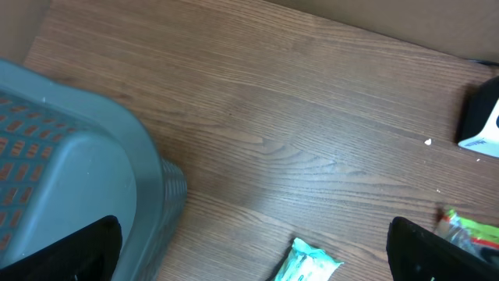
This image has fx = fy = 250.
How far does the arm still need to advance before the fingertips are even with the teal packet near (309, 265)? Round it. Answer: 19 centimetres
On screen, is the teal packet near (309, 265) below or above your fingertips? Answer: Below
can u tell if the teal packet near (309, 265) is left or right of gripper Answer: Right
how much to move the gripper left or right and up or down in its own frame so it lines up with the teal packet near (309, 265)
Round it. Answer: Right 9 centimetres / down 27 centimetres
